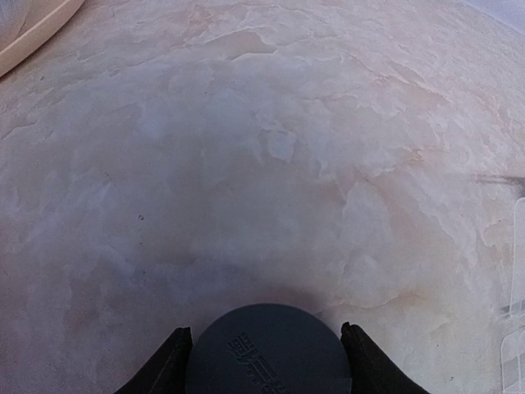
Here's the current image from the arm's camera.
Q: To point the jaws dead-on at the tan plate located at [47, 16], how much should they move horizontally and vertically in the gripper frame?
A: The gripper should go 14.4 cm left and 13.9 cm up.
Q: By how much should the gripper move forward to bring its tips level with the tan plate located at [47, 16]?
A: I'd say 10.7 cm.
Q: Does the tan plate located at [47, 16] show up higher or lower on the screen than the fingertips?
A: In the shot, the tan plate located at [47, 16] appears higher than the fingertips.
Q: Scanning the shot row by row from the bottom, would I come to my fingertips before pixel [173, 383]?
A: No.
